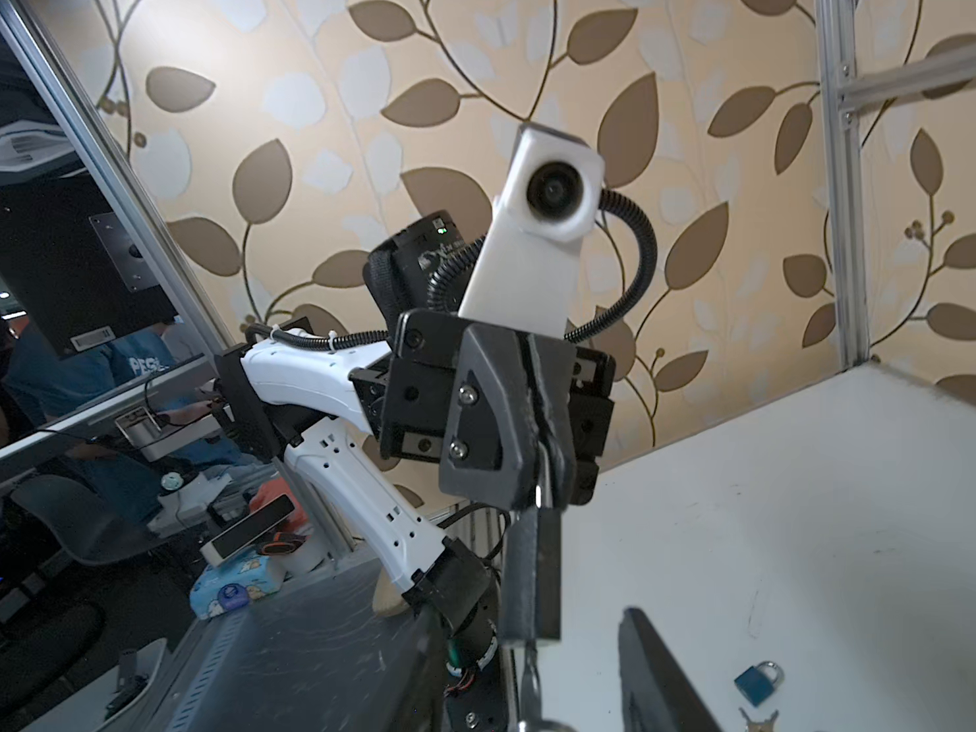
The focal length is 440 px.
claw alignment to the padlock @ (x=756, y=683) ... 8.4 inches right / 13.4 inches down
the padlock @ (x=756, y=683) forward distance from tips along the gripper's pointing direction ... 7.4 inches
